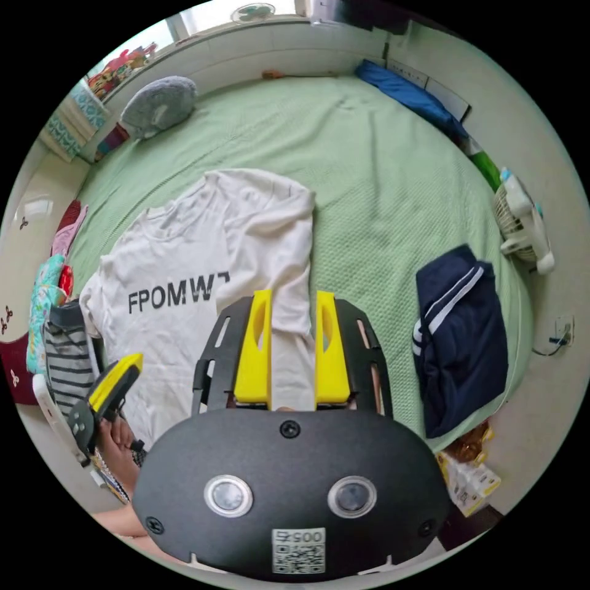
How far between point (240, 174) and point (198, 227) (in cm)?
14.0

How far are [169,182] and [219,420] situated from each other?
590 mm

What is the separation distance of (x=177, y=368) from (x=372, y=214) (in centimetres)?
45.3

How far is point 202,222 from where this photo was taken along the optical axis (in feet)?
0.953

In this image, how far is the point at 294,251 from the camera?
25.0 cm

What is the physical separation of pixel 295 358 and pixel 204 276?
0.202m

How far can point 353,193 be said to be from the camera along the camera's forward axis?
0.902ft

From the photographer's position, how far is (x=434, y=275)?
0.732 feet

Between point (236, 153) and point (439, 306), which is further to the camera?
point (236, 153)

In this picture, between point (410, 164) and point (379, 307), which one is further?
point (410, 164)

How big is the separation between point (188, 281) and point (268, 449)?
31.1 cm

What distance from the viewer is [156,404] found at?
0.265 metres

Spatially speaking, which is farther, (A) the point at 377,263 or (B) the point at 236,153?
(B) the point at 236,153

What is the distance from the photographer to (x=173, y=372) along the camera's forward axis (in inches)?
10.43

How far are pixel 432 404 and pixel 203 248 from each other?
1.577ft

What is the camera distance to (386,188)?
0.282 meters

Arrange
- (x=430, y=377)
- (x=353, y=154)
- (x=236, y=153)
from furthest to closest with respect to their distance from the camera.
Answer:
1. (x=236, y=153)
2. (x=353, y=154)
3. (x=430, y=377)

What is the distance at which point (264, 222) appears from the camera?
27.2 cm

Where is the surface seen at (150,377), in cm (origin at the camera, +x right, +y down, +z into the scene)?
(-30.8, 16.7, 27.1)

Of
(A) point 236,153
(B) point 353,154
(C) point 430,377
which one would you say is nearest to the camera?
(C) point 430,377

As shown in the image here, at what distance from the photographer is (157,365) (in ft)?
0.889

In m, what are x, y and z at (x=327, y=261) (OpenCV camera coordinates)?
(0.051, -0.058, 0.257)

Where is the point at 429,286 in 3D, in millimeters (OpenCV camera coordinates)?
(212, -20, 221)
